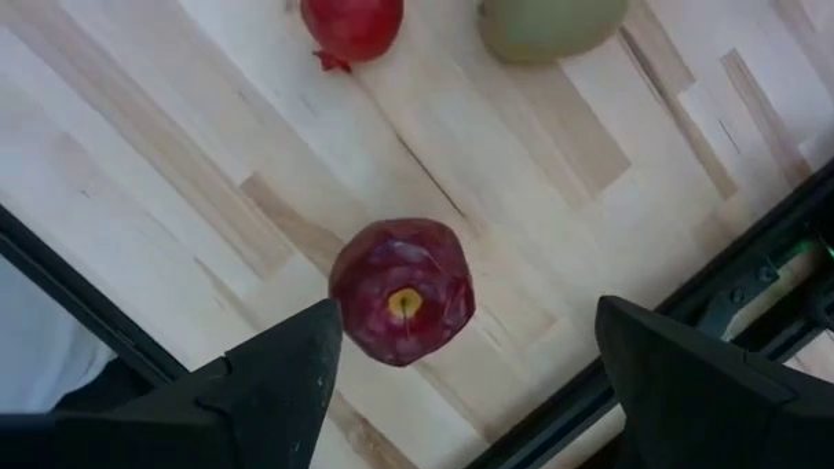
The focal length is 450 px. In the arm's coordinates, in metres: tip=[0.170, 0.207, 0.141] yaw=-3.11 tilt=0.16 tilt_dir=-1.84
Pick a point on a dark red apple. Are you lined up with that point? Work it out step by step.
Dark red apple: pixel (402, 289)
Going straight down, the gripper lands at: (452, 246)
Offset right in the image ≈ -0.020 m
Offset up in the image ≈ -0.015 m
Image right, in the arm's axes = (cos(yaw), sin(yaw)) = (cos(-3.11), sin(-3.11)) = (-1.000, -0.032)
Image up, in the arm's axes = (-sin(yaw), cos(yaw)) = (0.032, -1.000)
Move = offset right × image right + offset up × image up = -0.020 × (-1.000, -0.032) + (-0.015) × (0.032, -1.000) = (0.020, 0.016) m
Goal = tip + move = (0.170, 0.207) + (0.020, 0.016) = (0.190, 0.223) m
Length of the move = √(0.020² + 0.016²) = 0.026 m
Lined up (within 0.02 m)? 0.026 ≥ 0.02, so no
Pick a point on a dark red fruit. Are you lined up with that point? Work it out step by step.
Dark red fruit: pixel (353, 26)
Going straight down, the gripper lands at: (452, 246)
Offset right in the image ≈ -0.042 m
Offset up in the image ≈ 0.093 m
Image right, in the arm's axes = (cos(yaw), sin(yaw)) = (cos(-3.11), sin(-3.11)) = (-1.000, -0.032)
Image up, in the arm's axes = (-sin(yaw), cos(yaw)) = (0.032, -1.000)
Move = offset right × image right + offset up × image up = -0.042 × (-1.000, -0.032) + 0.093 × (0.032, -1.000) = (0.045, -0.092) m
Goal = tip + move = (0.170, 0.207) + (0.045, -0.092) = (0.215, 0.115) m
Length of the move = √(0.045² + (-0.092)²) = 0.102 m
Lined up (within 0.02 m)? 0.102 ≥ 0.02, so no
